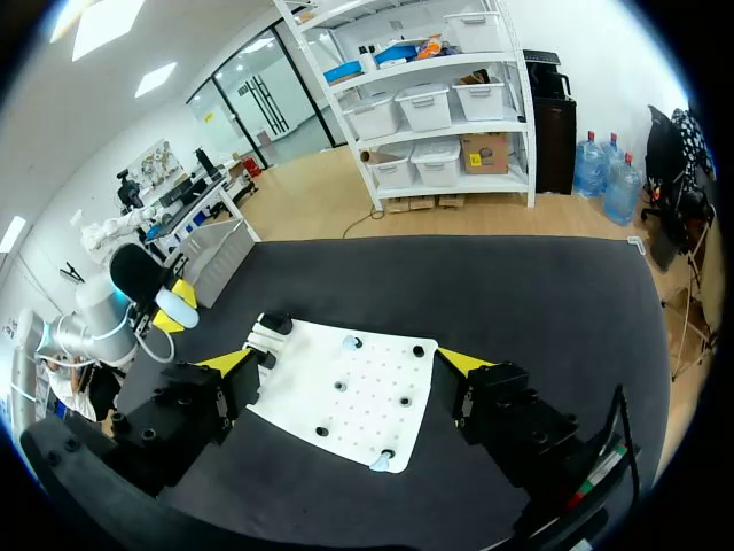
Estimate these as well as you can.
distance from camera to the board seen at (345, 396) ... 255 millimeters.
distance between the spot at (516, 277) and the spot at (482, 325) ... 90 millimeters.
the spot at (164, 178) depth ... 3186 millimeters.
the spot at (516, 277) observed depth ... 276 millimeters.
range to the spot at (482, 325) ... 256 millimeters.
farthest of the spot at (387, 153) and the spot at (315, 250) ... The spot at (387, 153).
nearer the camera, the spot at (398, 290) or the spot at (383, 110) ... The spot at (398, 290).
